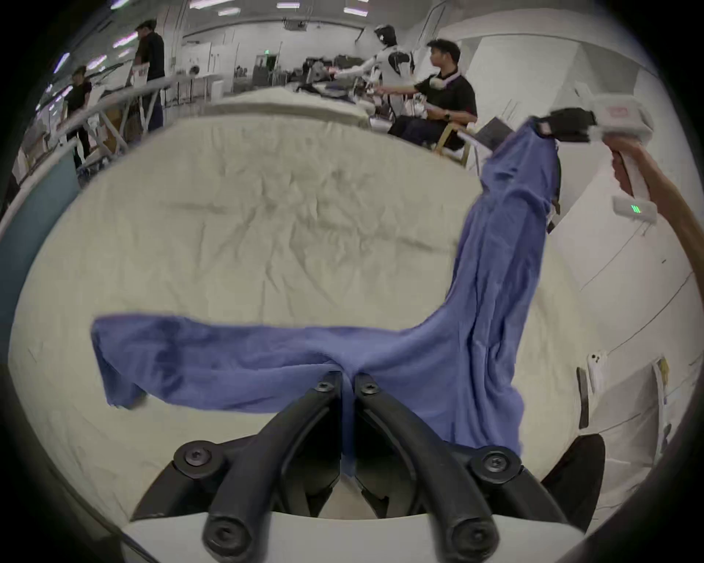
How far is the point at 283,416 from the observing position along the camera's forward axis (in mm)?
66

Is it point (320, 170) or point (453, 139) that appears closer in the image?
point (320, 170)

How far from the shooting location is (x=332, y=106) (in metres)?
1.092

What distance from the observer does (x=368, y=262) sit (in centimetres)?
28.7

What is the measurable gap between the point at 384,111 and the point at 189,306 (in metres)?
4.452

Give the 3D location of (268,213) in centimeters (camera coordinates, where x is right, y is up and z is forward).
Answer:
(-12.7, 10.7, 29.1)

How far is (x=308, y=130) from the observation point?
1.864 feet

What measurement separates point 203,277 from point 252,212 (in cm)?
12.8

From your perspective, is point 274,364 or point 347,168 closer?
point 274,364

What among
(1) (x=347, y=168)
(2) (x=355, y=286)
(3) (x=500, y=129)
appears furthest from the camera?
(3) (x=500, y=129)

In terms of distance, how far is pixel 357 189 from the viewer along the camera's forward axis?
15.54 inches

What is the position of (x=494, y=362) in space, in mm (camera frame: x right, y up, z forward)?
(182, -102, 214)

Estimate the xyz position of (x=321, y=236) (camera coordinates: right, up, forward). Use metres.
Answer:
(-0.044, 0.066, 0.291)

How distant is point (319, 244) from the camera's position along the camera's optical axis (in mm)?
282

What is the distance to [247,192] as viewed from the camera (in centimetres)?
30.7

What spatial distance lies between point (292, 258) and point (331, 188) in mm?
193

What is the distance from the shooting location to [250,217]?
276 millimetres

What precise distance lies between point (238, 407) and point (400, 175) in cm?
58.5

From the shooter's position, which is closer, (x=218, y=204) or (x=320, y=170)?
(x=218, y=204)

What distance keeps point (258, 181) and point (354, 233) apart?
0.209 meters

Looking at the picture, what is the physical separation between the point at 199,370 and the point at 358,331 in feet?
0.551

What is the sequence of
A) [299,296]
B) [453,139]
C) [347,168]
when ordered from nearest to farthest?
[299,296] → [347,168] → [453,139]

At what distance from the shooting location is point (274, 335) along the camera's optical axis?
194 mm
